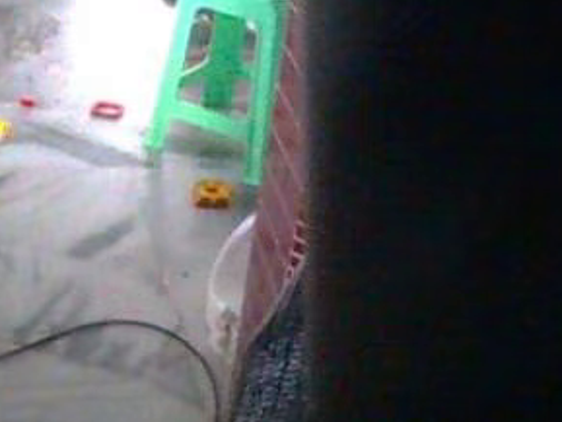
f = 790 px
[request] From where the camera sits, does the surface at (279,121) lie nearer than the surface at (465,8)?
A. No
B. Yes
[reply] A
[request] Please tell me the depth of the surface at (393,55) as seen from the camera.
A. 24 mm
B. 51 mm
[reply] B
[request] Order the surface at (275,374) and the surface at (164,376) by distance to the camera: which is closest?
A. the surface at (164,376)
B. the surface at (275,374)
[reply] B
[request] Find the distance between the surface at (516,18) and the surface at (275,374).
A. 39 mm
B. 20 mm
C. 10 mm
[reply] A
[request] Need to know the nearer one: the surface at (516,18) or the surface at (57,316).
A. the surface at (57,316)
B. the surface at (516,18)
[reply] B
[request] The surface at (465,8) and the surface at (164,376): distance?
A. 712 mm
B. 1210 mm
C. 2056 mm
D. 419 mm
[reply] B
